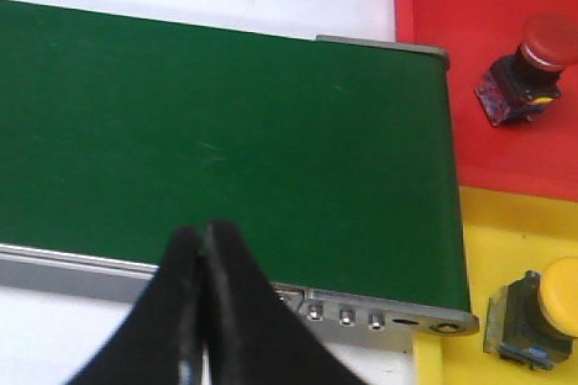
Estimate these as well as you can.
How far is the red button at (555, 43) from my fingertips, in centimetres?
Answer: 31.1
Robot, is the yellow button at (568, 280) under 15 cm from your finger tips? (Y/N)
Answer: N
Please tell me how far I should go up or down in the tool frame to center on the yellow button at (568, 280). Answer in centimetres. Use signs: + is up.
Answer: -10.3
